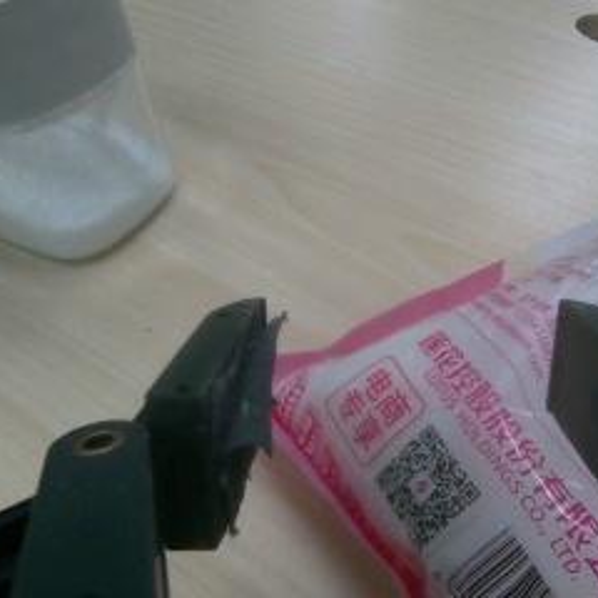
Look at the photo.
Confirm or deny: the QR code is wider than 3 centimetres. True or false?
false

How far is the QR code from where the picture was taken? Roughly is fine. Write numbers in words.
thirteen centimetres

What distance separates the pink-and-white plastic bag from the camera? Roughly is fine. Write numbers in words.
thirteen centimetres

